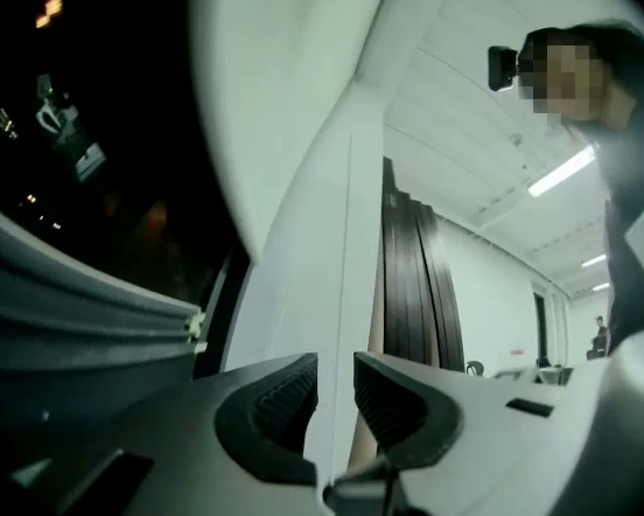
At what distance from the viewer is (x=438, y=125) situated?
1.15 meters

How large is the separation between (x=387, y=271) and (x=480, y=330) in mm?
2245

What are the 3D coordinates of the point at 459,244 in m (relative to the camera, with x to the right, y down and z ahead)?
(1.863, -0.200, 2.001)

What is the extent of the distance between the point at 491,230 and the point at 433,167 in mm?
1524

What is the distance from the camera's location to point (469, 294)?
173.7cm

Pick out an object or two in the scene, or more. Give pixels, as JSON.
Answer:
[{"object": "ceiling light strips", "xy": [561, 173]}]

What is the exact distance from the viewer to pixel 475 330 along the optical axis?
5.129ft

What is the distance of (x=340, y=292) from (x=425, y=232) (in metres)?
0.56

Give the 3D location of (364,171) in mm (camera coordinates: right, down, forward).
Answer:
(124, -261, 486)

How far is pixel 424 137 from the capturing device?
1.29 m

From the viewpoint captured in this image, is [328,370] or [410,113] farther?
[410,113]

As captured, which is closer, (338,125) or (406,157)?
(338,125)

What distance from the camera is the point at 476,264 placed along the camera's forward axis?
1952 millimetres

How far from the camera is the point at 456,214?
6.496 feet

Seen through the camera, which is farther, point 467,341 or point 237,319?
point 467,341

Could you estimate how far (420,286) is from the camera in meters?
0.58

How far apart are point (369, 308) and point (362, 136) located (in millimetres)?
599

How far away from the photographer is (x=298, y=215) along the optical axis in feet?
1.25
